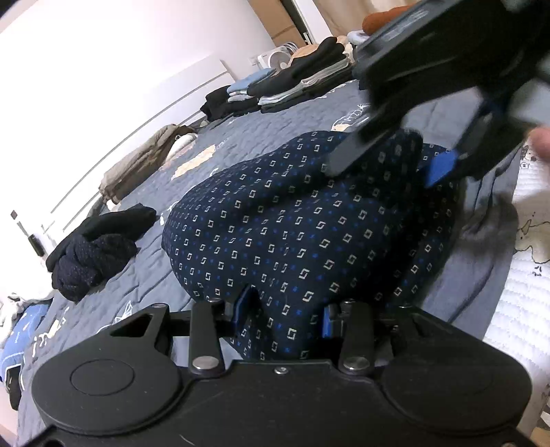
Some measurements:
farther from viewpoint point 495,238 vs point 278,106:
point 278,106
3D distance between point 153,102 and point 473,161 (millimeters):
1880
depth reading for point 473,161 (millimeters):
124
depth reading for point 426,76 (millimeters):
89
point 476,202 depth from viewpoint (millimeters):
176
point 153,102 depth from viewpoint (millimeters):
1473
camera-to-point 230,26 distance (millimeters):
1587
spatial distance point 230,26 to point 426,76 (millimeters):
2221
